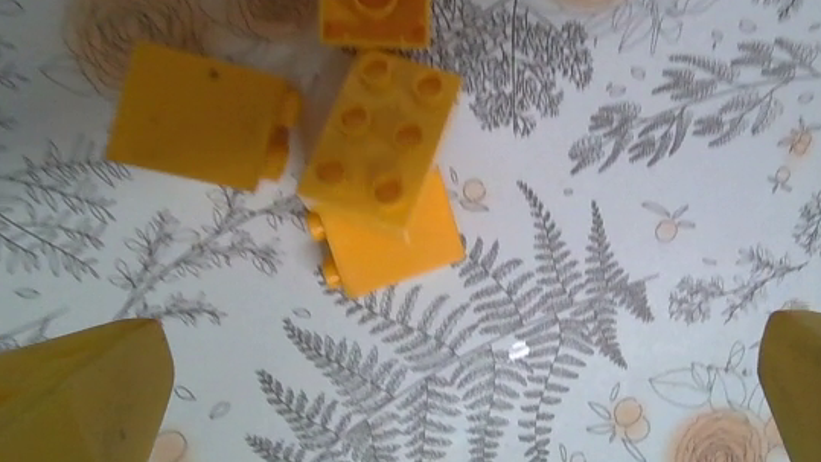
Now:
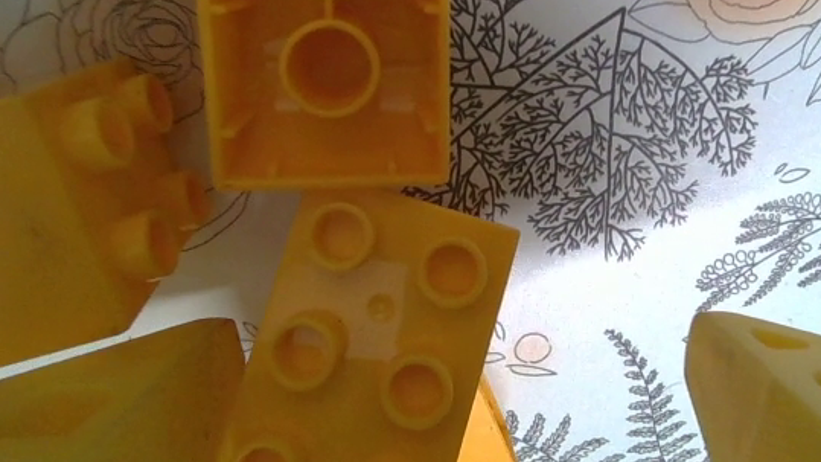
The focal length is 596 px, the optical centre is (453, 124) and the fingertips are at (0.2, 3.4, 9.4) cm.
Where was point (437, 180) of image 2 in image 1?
[424, 46]
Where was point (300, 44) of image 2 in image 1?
out of view
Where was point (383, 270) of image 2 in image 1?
[395, 89]
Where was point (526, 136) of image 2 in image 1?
[467, 58]
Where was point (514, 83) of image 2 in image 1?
[460, 28]
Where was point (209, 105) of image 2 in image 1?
[318, 4]
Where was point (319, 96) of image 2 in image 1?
[369, 6]
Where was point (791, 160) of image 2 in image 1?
[614, 82]
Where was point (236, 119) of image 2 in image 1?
[331, 13]
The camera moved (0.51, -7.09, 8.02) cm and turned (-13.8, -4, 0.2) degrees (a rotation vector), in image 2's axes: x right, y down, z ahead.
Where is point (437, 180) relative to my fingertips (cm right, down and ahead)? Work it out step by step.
In image 1: (424, 46)
Lens distortion: small
With the camera's turn undone = (424, 46) rotated by (13.8, 4, -0.2) degrees = (465, -108)
Disparity in y = -108 - 180 = -288 px
Pixels from centre = -108 - 124 = -232 px
Depth = (focal length * move down - pixels from centre * move ahead) / disparity = (596 * (-7.09) - (-232) * 8.02) / (-288) = (-4225.64 - (-1860.64)) / (-288) = -2365 / (-288) = 8.2 cm
Right of the camera = (x - centre x) * depth / focal length = (437 - 453) * 8.2 / 596 = -0.2 cm
Down from the camera = (y - centre y) * depth / focal length = (180 - 124) * 8.2 / 596 = 0.8 cm
From the fingertips = (right, down, depth) - fingertips = (-0.2, 0.8, 8.2) - (0.2, 3.4, 9.4) = (-0.4, -2.6, -1.2) cm
Would the fingertips close on that exact spot? no
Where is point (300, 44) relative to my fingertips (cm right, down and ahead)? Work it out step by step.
In image 1: out of view, so can't triangulate
Estimated depth: about 7.9 cm
Right of the camera = (x - centre x) * depth / focal length = (300 - 453) * 7.9 / 596 = -2.0 cm
Down from the camera = (y - centre y) * depth / focal length = (44 - 124) * 7.9 / 596 = -1.1 cm
From the fingertips = (right, down, depth) - fingertips = (-2.0, -1.1, 7.9) - (0.2, 3.4, 9.4) = (-2.2, -4.5, -1.5) cm
Would the fingertips close on that exact spot? no
